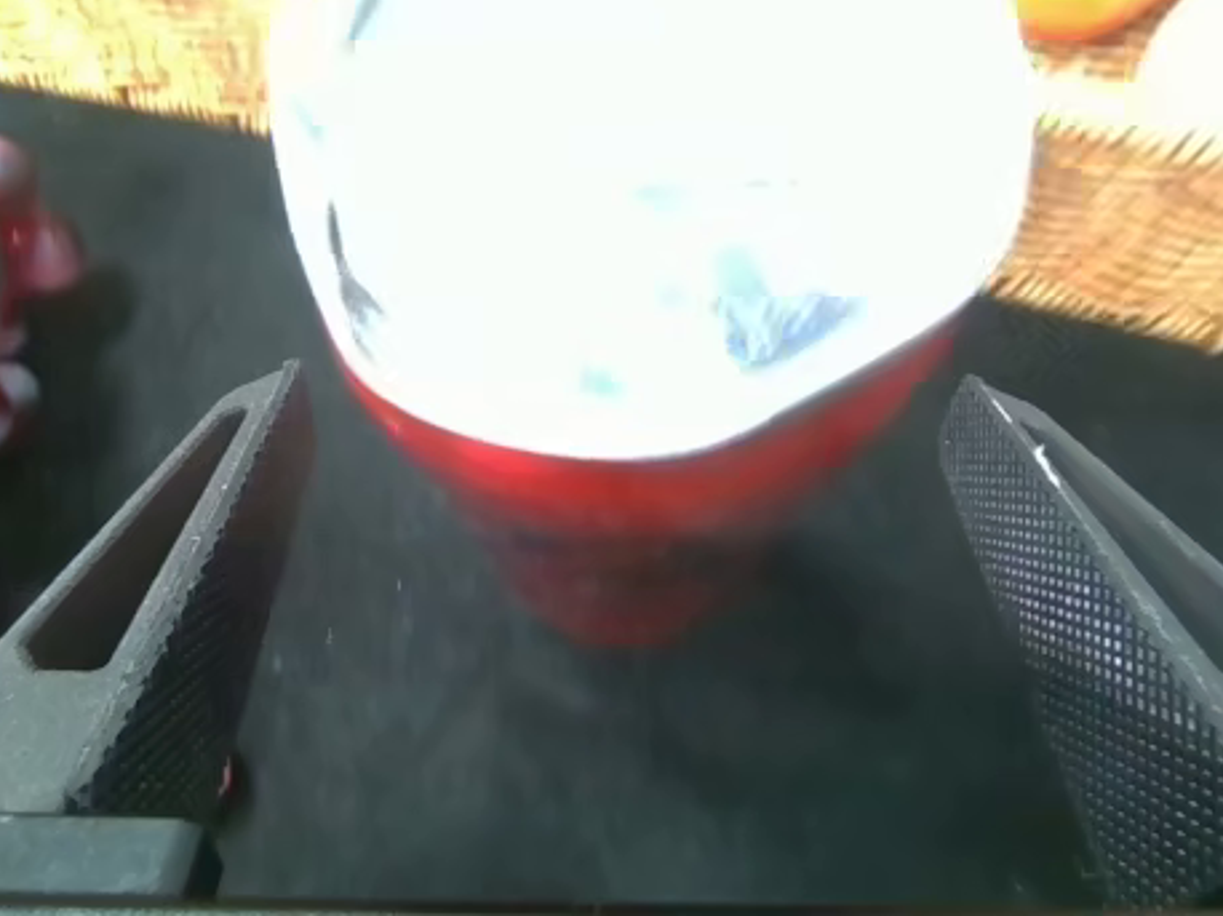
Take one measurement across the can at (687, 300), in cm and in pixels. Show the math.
Actual size ≈ 4.3 cm
Edge pixels: (316, 300), (965, 300)
Size in pixels = 965 - 316 = 649 px
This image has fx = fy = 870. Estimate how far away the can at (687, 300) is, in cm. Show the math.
Distance from the camera = focal length × actual size / size in pixels = 870 × 4.3 / 649 = 5.8 cm
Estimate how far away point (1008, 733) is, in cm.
18.0
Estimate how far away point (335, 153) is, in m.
0.060
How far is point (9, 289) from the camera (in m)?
0.200
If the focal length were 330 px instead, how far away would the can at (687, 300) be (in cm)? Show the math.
Distance from the camera = focal length × actual size / size in pixels = 330 × 4.3 / 649 = 2.2 cm
